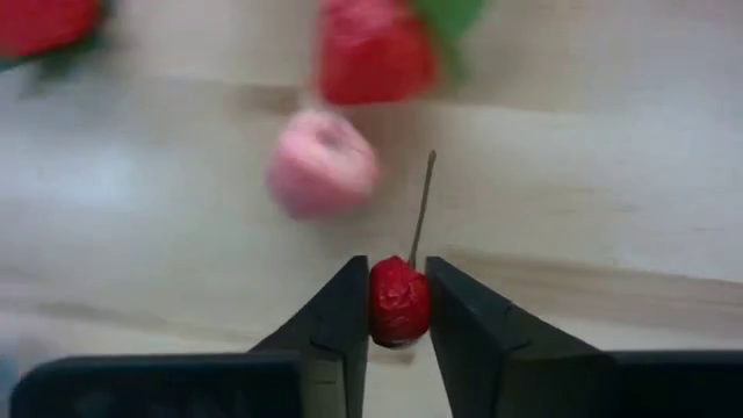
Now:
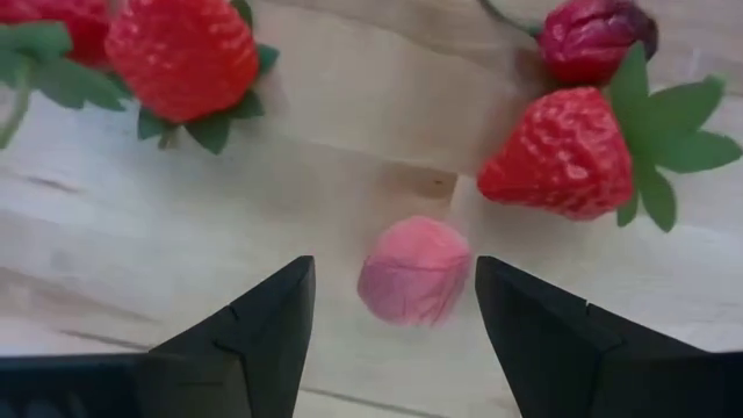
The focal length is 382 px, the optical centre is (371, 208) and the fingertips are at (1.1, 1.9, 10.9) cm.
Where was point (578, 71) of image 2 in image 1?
out of view
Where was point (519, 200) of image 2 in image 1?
[354, 93]
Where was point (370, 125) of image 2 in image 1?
[215, 51]
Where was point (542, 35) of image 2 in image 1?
out of view
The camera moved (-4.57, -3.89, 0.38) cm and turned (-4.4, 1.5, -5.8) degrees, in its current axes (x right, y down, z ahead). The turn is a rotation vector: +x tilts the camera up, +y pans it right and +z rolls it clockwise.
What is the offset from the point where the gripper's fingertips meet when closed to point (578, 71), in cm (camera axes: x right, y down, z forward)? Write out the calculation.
Same point in image 1: out of view, so can't triangulate
Depth ≈ 9.0 cm
Right of the camera = (x − centre x) × depth ÷ focal length = (578 − 371) × 9.0 ÷ 382 = 4.9 cm
Down from the camera = (y − centre y) × depth ÷ focal length = (71 − 208) × 9.0 ÷ 382 = -3.2 cm
Offset = (right, down, depth) − fingertips = (4.9, -3.2, 9.0) − (1.1, 1.9, 10.9) = (3.8, -5.1, -1.9) cm
Is that point where the fingertips would close? no
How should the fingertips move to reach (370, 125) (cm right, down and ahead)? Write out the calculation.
Same point in image 1: (215, 51)
Lens distortion: small
Without the rotation = (215, 51) rotated by (4.4, -1.5, 5.8) degrees = (216, -3)
Shift in x = 216 − 370 = -154 px
Pixels from centre = 216 − 371 = -155 px
Depth = (focal length × move right − pixels from centre × move ahead) ÷ shift = (382 × (-4.57) − (-155) × 0.38) ÷ (-154) = (-1745.74 − (-58.9)) ÷ (-154) = -1686.84 ÷ (-154) = 11.0 cm
Right of the camera = (x − centre x) × depth ÷ focal length = (370 − 371) × 11.0 ÷ 382 = 0.0 cm
Down from the camera = (y − centre y) × depth ÷ focal length = (125 − 208) × 11.0 ÷ 382 = -2.4 cm
Offset = (right, down, depth) − fingertips = (0.0, -2.4, 11.0) − (1.1, 1.9, 10.9) = (-1.1, -4.3, 0.1) cm
Is that point where the fingertips would close? no
